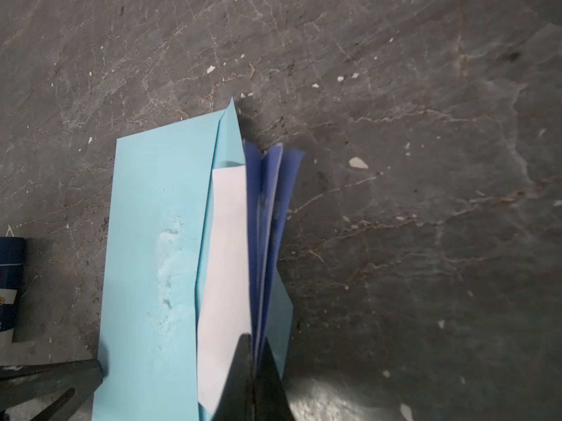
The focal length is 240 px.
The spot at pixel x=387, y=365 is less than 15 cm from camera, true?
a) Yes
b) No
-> a
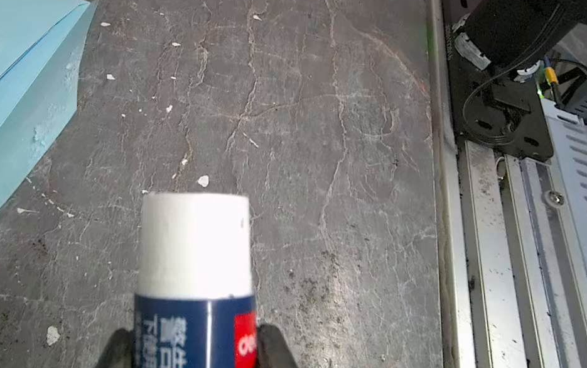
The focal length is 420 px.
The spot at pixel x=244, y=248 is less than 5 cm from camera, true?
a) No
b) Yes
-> a
